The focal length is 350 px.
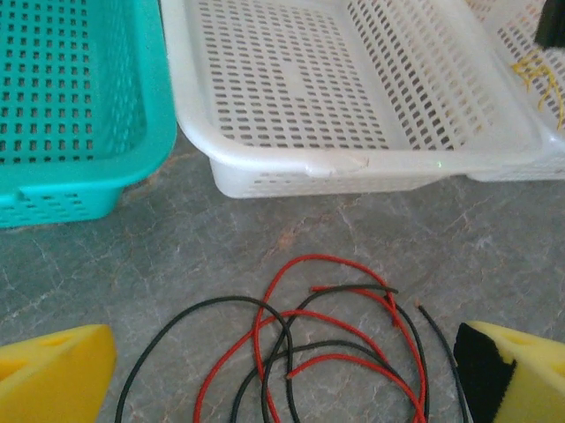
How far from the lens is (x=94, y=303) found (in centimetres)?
21.4

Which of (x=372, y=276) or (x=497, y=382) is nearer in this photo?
(x=497, y=382)

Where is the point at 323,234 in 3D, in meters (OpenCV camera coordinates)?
(0.037, 0.019, 0.287)

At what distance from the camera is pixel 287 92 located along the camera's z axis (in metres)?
0.34

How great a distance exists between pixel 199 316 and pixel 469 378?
17.6 centimetres

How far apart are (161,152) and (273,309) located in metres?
0.13

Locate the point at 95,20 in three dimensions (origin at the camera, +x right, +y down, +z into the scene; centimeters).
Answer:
(-16.5, -17.4, 31.1)

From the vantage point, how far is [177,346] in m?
0.22

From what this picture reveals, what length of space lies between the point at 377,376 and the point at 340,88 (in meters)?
0.28

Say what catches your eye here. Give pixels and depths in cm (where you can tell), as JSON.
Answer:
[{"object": "teal basket", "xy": [80, 185], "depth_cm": 13.8}, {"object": "red cable", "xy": [322, 257]}, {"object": "grey table", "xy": [222, 239], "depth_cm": 25.8}, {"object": "black cable", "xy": [207, 302]}]

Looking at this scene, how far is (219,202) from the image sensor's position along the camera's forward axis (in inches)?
10.72

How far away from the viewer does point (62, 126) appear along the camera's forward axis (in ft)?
0.85

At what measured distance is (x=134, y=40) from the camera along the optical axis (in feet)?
0.64

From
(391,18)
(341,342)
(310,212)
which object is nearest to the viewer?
(341,342)

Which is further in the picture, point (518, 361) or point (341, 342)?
point (341, 342)

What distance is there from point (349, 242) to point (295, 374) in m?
0.11

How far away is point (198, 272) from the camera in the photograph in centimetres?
24.2

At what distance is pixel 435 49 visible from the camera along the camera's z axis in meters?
0.33
